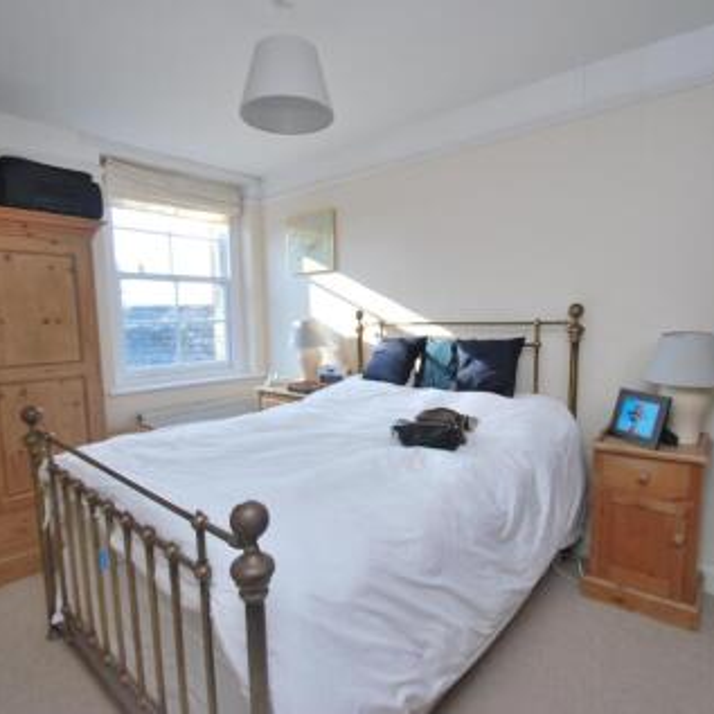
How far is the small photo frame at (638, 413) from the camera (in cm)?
204.5
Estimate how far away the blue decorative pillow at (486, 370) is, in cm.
246.4
